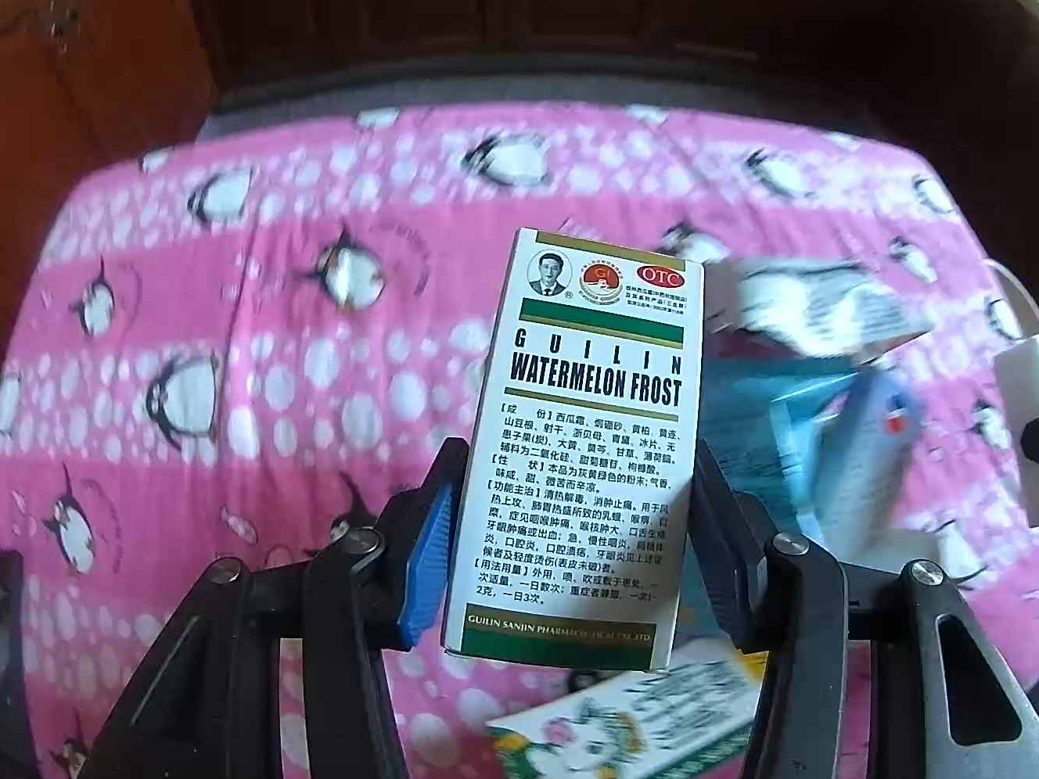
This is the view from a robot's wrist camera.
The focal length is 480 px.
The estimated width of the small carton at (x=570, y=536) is 4.9 centimeters.
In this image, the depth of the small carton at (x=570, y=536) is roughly 9.5 centimeters.
